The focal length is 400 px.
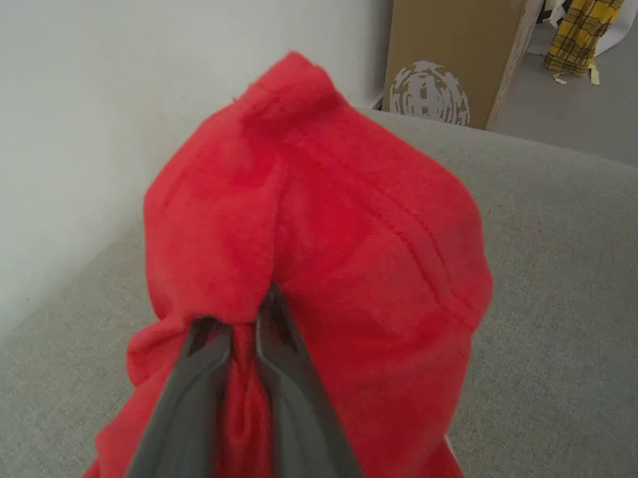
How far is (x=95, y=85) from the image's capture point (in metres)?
0.40

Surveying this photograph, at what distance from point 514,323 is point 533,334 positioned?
0.041 ft

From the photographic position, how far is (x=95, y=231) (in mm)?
466

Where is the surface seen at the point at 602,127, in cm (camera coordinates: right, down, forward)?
(66.1, -26.3, 102.5)

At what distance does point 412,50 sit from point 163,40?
25.29 inches

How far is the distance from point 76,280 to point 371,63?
2.885 feet

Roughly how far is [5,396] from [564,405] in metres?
0.37

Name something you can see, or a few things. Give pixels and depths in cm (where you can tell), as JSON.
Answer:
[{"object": "garment", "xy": [371, 263]}, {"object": "yellow plaid cloth", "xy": [598, 6], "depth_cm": 106.1}, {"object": "cardboard box", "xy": [460, 29], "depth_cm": 85.4}]

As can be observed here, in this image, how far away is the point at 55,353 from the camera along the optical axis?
0.928 ft

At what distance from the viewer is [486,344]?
274 millimetres

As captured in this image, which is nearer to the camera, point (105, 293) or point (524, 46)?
point (105, 293)

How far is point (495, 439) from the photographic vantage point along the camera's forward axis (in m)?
0.24

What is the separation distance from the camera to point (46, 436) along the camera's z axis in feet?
0.77

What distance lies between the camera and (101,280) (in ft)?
1.11

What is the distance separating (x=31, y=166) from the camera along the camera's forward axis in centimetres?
36.9

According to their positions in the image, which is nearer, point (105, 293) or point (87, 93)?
point (105, 293)

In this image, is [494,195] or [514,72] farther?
[514,72]

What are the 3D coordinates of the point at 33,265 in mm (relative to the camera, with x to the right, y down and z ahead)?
(-323, 31, 409)
